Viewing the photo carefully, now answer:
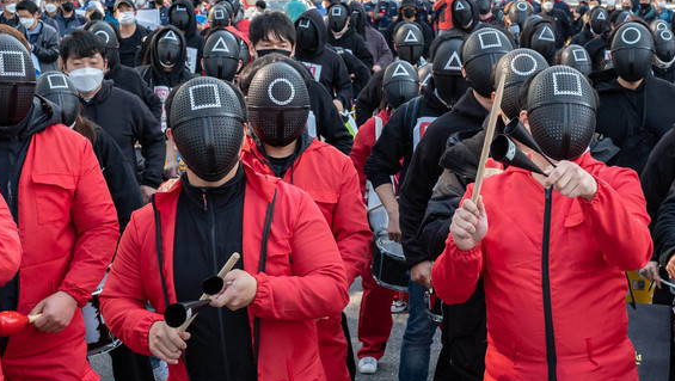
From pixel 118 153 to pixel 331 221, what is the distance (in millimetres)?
974

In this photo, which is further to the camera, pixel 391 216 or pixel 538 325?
pixel 391 216

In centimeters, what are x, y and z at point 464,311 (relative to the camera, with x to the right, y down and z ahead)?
(45, 43, 445)

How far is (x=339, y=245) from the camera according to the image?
4954mm

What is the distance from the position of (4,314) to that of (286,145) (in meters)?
1.49

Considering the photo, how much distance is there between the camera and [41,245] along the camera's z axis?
4564mm

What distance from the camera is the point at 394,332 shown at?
8.55m

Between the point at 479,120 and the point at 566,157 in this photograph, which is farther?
the point at 479,120

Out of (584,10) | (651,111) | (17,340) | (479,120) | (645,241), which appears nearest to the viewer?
(645,241)

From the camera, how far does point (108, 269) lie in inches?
185

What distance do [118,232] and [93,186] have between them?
191 mm

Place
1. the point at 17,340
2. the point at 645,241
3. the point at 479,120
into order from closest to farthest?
the point at 645,241, the point at 17,340, the point at 479,120

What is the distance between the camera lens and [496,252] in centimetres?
388

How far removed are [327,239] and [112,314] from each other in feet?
2.33

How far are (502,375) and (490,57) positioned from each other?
199cm

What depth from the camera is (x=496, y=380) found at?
3.94 metres

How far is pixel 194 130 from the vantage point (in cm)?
390

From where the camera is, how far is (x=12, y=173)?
4563mm

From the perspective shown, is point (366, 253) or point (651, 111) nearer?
point (366, 253)

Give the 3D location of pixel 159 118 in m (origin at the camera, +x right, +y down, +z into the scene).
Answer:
(-1.14, -0.46, 8.27)

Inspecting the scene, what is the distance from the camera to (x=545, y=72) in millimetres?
3846

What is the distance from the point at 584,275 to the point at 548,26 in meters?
6.62

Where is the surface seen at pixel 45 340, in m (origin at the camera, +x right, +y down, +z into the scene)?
(-1.02, 0.53, 4.52)
